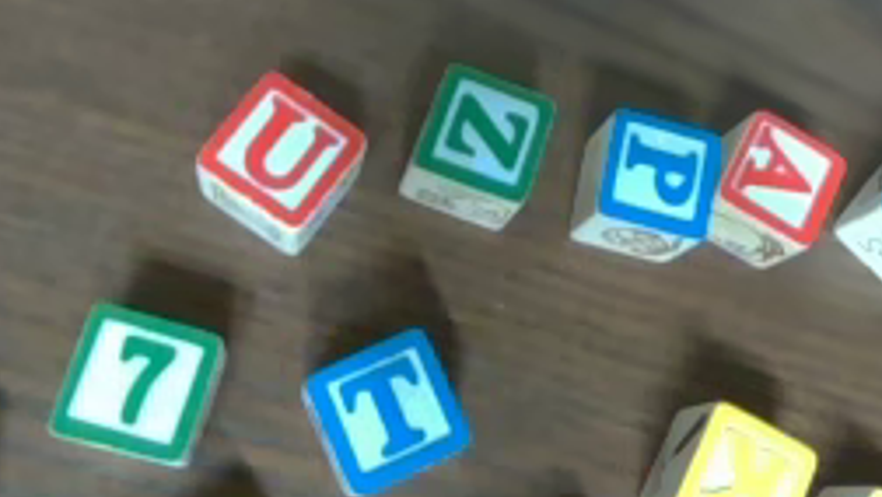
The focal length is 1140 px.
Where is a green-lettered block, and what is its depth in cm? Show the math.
Position in the image: (152, 362)
Opposite edges: (71, 365), (208, 406)
Size in the image = √((208 - 71)² + (406 - 365)²) = 143 px
True size ≈ 3.1 cm
Distance = focal length × true size / size in the image = 1140 × 3.1 / 143 = 24.7 cm
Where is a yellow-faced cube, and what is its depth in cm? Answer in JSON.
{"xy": [736, 467], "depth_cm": 27.9}
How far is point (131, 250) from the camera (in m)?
0.29
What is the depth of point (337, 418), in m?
0.26
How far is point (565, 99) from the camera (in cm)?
32.8
